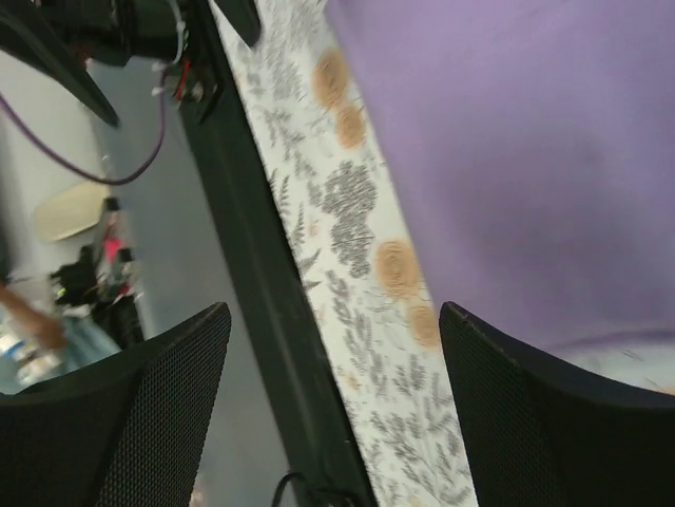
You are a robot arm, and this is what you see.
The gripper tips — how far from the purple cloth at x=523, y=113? ~13.6 cm.
